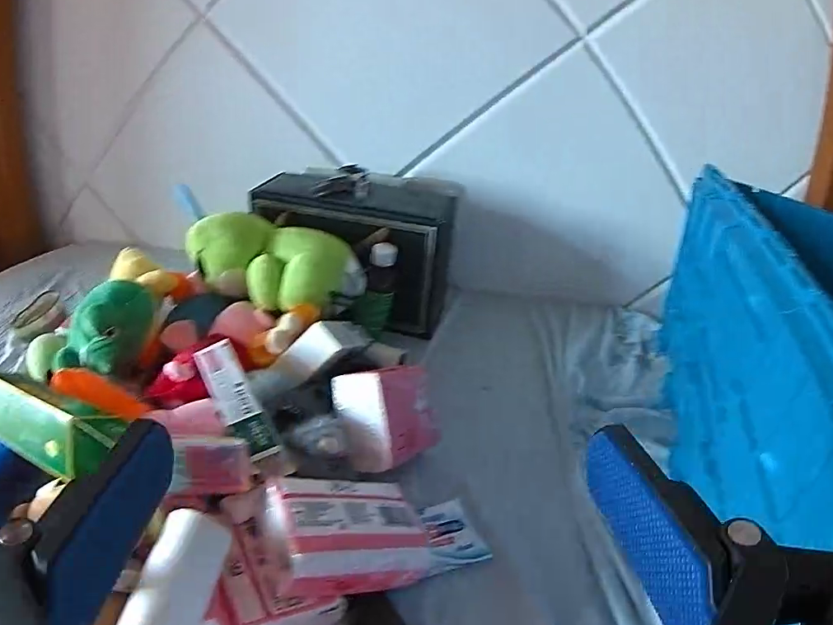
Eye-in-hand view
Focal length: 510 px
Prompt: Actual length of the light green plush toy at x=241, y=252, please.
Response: approximately 213 millimetres

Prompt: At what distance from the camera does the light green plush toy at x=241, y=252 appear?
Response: approximately 558 millimetres

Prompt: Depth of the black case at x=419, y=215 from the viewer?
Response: approximately 634 millimetres

